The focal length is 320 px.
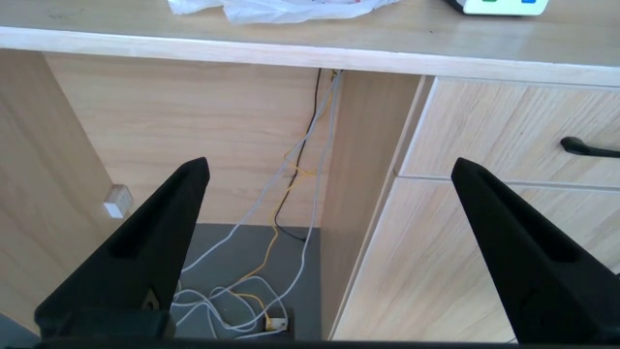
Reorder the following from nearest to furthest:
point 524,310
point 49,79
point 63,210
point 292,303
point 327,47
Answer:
1. point 524,310
2. point 327,47
3. point 49,79
4. point 63,210
5. point 292,303

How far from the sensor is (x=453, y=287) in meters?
0.610

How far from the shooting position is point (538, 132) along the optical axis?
0.340 m

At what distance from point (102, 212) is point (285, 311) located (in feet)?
2.317

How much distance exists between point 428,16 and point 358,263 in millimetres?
391

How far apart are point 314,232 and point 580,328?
120.7cm

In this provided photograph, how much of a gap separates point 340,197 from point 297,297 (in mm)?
514

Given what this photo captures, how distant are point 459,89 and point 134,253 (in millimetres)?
304

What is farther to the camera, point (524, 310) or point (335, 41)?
point (335, 41)

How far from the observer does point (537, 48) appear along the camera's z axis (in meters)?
0.292

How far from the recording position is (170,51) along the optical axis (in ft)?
0.873

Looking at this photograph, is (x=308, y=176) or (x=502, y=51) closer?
(x=502, y=51)

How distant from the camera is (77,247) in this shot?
969 mm

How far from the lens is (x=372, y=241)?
0.506 m

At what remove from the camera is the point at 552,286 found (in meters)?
0.076

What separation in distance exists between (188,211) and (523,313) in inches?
4.18

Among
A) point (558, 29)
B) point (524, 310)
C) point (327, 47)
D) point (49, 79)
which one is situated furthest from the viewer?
point (49, 79)

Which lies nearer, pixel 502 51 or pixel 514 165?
pixel 502 51

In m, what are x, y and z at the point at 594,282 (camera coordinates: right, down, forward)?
(0.066, 0.023, 0.074)

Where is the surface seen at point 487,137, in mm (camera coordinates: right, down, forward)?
(194, -50, 345)

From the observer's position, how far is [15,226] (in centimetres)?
76.4

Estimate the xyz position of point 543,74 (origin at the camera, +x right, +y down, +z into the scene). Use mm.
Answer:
(211, -98, 284)

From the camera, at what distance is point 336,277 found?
2.533ft
